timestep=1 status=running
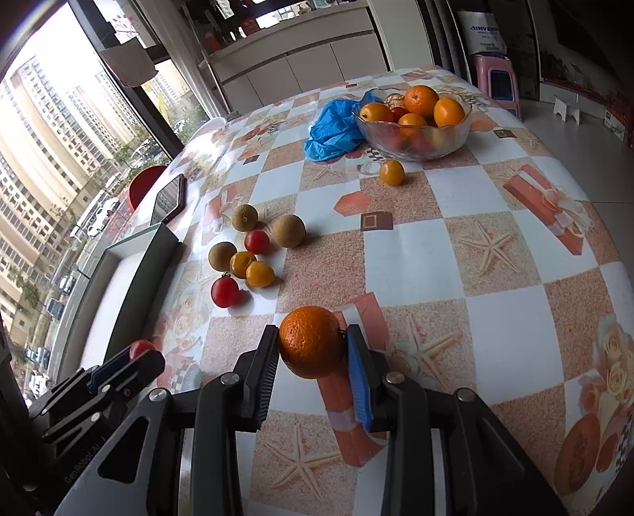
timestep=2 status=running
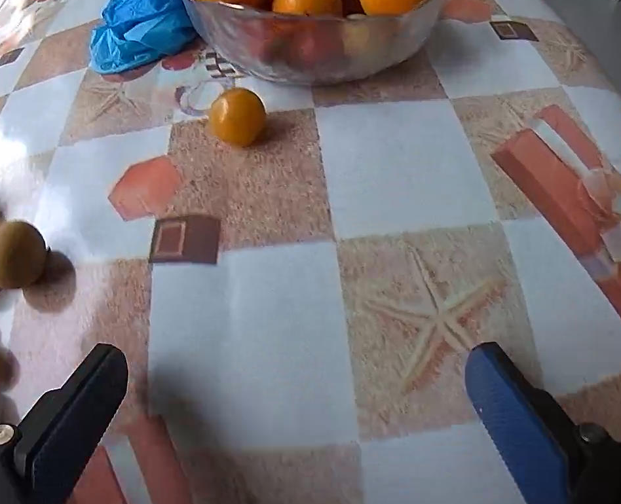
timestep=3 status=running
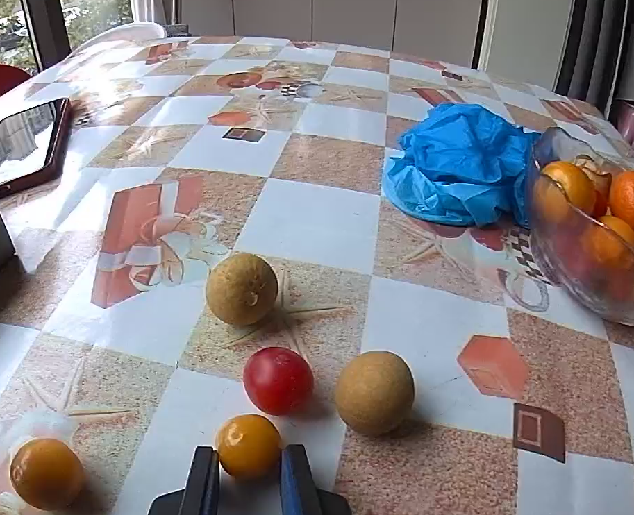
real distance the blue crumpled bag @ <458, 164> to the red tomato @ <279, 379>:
160 millimetres
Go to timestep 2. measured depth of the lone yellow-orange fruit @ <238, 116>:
145 millimetres
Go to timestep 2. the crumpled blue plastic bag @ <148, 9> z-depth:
173 millimetres
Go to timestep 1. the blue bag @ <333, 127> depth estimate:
243 millimetres
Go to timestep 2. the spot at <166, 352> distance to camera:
120 millimetres
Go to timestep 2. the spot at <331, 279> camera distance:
130 millimetres
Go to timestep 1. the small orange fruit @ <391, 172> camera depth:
188 millimetres
